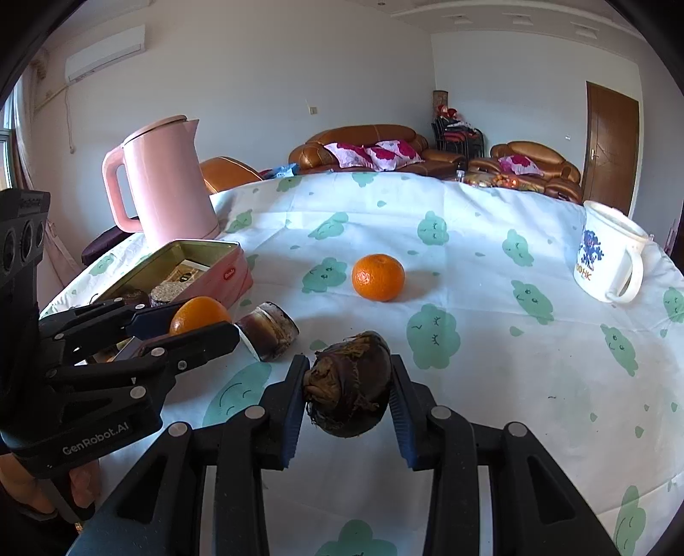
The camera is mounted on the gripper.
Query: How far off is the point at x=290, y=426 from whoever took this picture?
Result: around 7.6 centimeters
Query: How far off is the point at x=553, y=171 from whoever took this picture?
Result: around 225.3 centimeters
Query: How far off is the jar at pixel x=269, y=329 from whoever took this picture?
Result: around 18.0 centimeters
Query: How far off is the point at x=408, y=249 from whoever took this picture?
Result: around 30.9 centimeters
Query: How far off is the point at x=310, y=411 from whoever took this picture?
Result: around 10.0 centimeters
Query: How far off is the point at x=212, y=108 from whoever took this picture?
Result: around 173.9 centimeters
